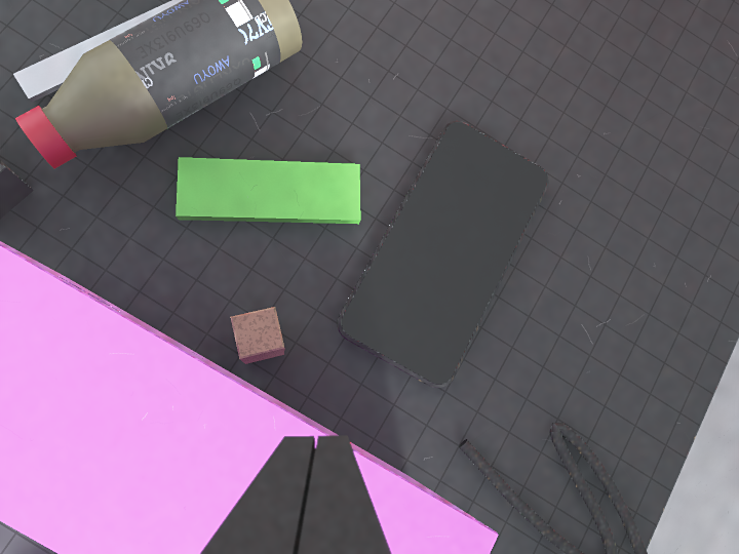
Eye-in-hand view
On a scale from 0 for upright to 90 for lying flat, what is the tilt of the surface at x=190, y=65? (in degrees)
53 deg
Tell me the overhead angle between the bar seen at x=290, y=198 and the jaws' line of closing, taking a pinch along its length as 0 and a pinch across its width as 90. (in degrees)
1 deg
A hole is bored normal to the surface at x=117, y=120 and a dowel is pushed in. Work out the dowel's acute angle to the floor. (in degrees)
33 deg
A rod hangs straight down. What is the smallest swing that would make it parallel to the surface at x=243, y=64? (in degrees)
21 deg
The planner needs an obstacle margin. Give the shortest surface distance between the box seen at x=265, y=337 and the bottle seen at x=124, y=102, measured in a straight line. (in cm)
11 centimeters
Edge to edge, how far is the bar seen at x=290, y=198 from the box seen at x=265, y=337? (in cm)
6 centimeters
